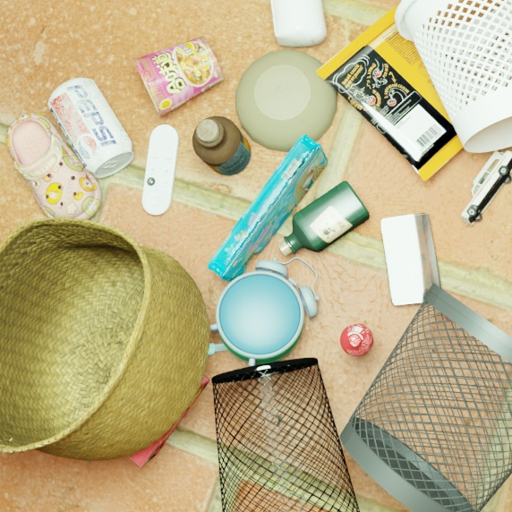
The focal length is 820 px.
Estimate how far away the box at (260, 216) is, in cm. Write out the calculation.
Endpoints: (319, 143), (220, 278)
Physical span: about 23.3 cm
Span in the image = sqrt((319 - 220)^2 + (278 - 143)^2) = 167 px
Distance = focal length * physical span / span in the image = 820 * 23.3 / 167 = 114.4 cm
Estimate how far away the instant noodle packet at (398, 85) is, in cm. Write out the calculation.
Endpoints: (352, 41), (451, 159)
Physical span: about 21.9 cm
Span in the image = sqrt((451 - 352)^2 + (159 - 41)^2) = 154 px
Distance = focal length * physical span / span in the image = 820 * 21.9 / 154 = 116.6 cm
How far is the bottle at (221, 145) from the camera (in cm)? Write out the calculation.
Endpoints: (222, 116), (222, 174)
Physical span: about 8.1 cm
Span in the image = 174 - 116 = 58 px
Distance = focal length * physical span / span in the image = 820 * 8.1 / 58 = 114.5 cm
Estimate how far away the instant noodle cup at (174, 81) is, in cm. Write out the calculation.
Endpoints: (146, 89), (215, 56)
Physical span: about 11.3 cm
Span in the image = sqrt((215 - 146)^2 + (89 - 56)^2) = 76 px
Distance = focal length * physical span / span in the image = 820 * 11.3 / 76 = 121.9 cm
